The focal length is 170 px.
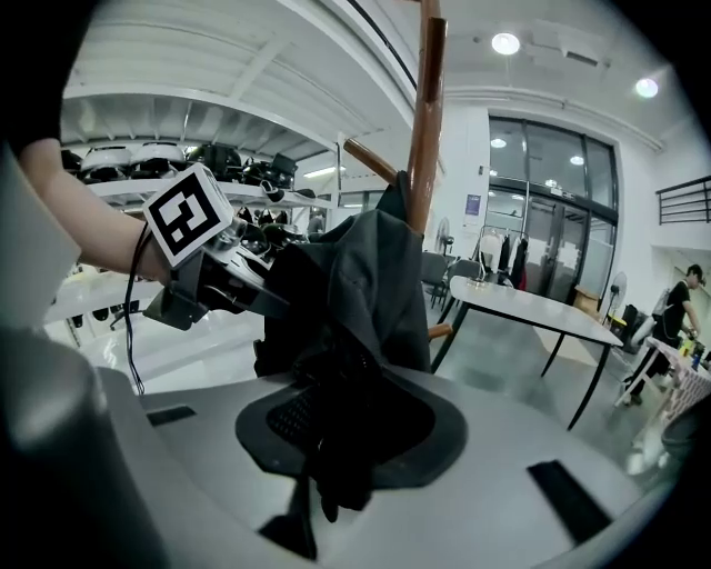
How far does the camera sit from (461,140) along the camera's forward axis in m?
2.756

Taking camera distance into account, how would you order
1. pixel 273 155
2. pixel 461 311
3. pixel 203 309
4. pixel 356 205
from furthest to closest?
1. pixel 356 205
2. pixel 273 155
3. pixel 461 311
4. pixel 203 309

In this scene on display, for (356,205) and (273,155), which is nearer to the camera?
(273,155)

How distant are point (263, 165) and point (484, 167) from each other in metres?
4.180

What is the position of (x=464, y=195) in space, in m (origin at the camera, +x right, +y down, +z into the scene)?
(2.391, -1.916, 3.071)

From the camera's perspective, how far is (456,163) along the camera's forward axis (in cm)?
299.8

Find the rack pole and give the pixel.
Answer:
(424, 110)

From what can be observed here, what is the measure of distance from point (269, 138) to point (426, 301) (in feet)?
9.202

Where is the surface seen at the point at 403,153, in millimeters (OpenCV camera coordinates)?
(903, -2446, 2679)

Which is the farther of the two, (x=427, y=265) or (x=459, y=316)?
(x=427, y=265)

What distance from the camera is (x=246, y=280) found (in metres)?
0.138

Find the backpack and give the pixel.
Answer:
[356, 289]

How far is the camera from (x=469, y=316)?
2220 millimetres

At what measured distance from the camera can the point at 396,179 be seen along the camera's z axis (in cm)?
17.8

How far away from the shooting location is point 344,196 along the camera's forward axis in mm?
5255

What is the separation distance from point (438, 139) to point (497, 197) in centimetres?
437.6

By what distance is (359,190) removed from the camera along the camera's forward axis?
179.65 inches

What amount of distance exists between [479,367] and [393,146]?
136.40 inches

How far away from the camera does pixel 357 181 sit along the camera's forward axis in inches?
177.93
